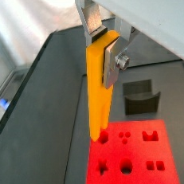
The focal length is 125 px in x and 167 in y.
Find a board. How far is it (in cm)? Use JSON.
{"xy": [135, 165], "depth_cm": 33.4}
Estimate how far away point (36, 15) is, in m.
0.841
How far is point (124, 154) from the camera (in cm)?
35.5
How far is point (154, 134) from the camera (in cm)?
37.9
